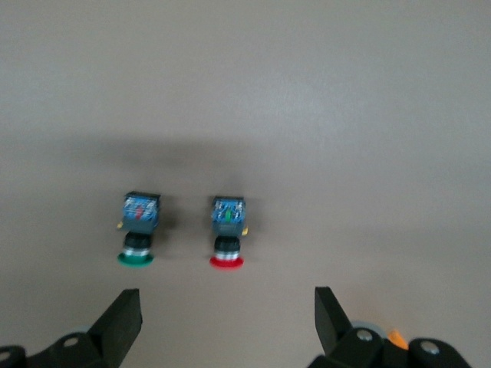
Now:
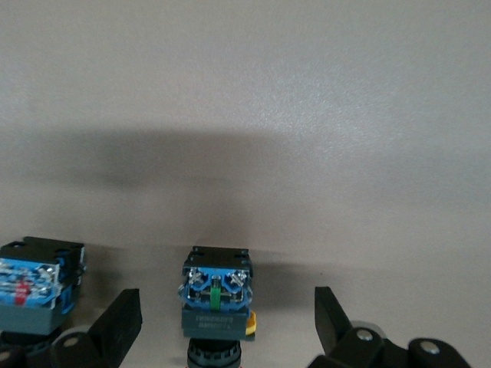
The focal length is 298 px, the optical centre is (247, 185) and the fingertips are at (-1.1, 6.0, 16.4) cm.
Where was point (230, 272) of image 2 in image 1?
[235, 204]
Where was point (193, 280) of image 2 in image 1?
[217, 207]
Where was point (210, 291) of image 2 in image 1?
[225, 213]
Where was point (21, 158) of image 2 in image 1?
[125, 153]
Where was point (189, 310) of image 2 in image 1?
[216, 222]
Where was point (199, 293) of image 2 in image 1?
[220, 214]
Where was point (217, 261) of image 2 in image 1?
[228, 199]
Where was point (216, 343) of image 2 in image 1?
[228, 238]
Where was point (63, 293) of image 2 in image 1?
[155, 216]
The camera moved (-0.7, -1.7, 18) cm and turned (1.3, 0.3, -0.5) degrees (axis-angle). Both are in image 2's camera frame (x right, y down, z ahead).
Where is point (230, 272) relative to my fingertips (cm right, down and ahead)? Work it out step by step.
Match in image 1: (235, 204)
Lens distortion: small
Corrected for the turn = (235, 204) rotated by (-1.3, -0.3, 0.5) degrees = (233, 211)
Disparity in y = 211 - 272 = -61 px
Pixels from centre = 211 - 185 = 26 px
Depth = (focal length * move down - pixels from centre * move ahead) / disparity = (298 * (-1.7) - 26 * 18) / (-61) = (-506.6 - 468) / (-61) = -974.6 / (-61) = 16.0 cm
Right of the camera = (x - centre x) * depth / focal length = (230 - 247) * 16.0 / 298 = -0.9 cm
Down from the camera = (y - centre y) * depth / focal length = (272 - 185) * 16.0 / 298 = 4.7 cm
Offset = (right, down, depth) - fingertips = (-0.9, 4.7, 16.0) - (-1.1, 6.0, 16.4) = (0.2, -1.3, -0.4) cm
Between the fingers? maybe
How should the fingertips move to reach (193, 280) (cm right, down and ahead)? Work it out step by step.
Match in image 1: (217, 207)
Lens distortion: small
Corrected for the turn = (217, 207) rotated by (-1.3, -0.3, 0.5) degrees = (215, 214)
Disparity in y = 214 - 280 = -66 px
Pixels from centre = 214 - 185 = 29 px
Depth = (focal length * move down - pixels from centre * move ahead) / disparity = (298 * (-1.7) - 29 * 18) / (-66) = (-506.6 - 522) / (-66) = -1028.6 / (-66) = 15.6 cm
Right of the camera = (x - centre x) * depth / focal length = (193 - 247) * 15.6 / 298 = -2.8 cm
Down from the camera = (y - centre y) * depth / focal length = (280 - 185) * 15.6 / 298 = 5.0 cm
Offset = (right, down, depth) - fingertips = (-2.8, 5.0, 15.6) - (-1.1, 6.0, 16.4) = (-1.7, -1.0, -0.8) cm
Between the fingers? maybe
